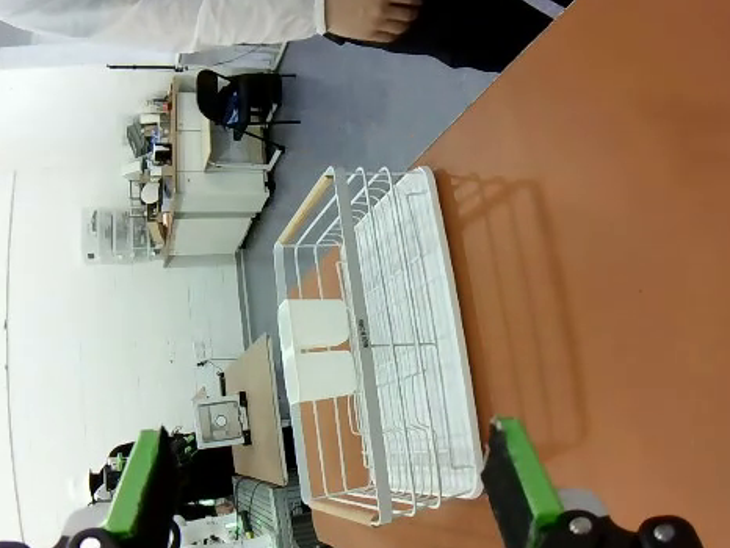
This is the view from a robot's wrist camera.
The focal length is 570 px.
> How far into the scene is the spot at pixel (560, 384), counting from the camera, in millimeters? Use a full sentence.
The estimated depth of the spot at pixel (560, 384) from the camera is 525 millimeters.
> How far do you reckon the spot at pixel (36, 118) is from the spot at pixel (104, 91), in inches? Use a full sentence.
The segment joining the spot at pixel (36, 118) and the spot at pixel (104, 91) has a length of 26.9 inches.
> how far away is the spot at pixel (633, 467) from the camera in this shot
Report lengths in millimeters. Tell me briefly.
The depth of the spot at pixel (633, 467) is 430 millimeters.
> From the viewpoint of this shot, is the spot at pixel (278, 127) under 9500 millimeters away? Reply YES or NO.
YES.
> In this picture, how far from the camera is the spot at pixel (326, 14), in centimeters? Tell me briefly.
The spot at pixel (326, 14) sits 75.8 centimeters from the camera.
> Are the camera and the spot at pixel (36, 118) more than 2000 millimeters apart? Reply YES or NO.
YES.
